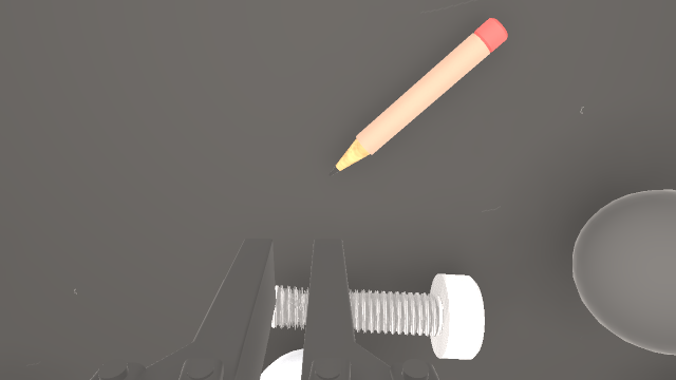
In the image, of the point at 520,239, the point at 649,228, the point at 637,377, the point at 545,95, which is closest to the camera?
the point at 649,228

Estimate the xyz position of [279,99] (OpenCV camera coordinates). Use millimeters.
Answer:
(-25, -39, 190)

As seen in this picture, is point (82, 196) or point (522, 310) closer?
point (82, 196)

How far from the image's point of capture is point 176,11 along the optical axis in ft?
0.580

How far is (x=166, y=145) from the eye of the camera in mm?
197

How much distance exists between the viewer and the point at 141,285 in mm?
225

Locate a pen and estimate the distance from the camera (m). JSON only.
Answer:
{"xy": [425, 92], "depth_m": 0.178}

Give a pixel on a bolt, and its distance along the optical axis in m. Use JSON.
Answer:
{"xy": [408, 314], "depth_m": 0.201}

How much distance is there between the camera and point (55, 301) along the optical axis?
8.98 inches

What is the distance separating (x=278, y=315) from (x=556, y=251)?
137mm

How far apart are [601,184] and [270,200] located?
0.501 feet

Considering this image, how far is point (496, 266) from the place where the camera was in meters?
0.221

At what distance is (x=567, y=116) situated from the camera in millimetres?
193

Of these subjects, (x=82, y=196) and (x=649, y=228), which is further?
(x=82, y=196)

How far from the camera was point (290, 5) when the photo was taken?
17.6 centimetres

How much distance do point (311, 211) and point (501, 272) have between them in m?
0.100

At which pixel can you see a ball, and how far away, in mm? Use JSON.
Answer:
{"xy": [632, 268], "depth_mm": 163}

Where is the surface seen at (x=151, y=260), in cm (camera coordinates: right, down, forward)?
(-9.2, 3.5, 21.9)

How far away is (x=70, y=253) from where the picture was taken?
0.218 m

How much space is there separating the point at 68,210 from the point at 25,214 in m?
0.021
